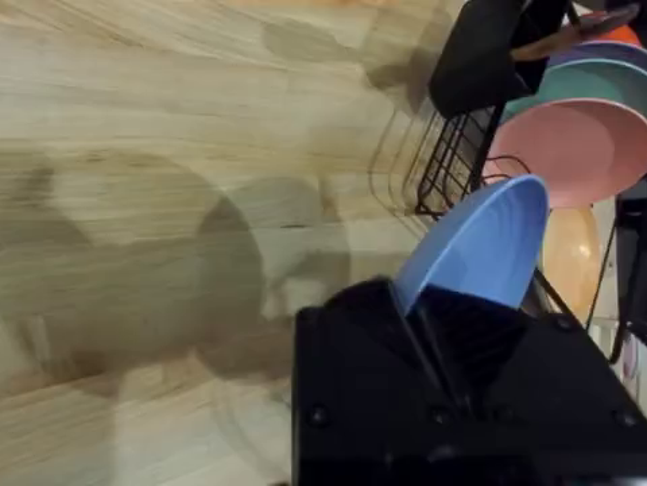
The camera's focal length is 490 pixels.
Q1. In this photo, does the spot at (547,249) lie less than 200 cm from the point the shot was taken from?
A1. Yes.

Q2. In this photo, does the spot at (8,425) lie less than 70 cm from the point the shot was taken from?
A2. Yes.

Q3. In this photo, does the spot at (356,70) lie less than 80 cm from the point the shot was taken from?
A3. Yes.

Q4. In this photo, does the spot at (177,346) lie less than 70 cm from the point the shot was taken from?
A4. Yes.

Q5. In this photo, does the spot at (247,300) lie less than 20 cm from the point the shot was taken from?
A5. No.

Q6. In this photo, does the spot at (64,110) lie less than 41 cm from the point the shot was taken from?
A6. Yes.

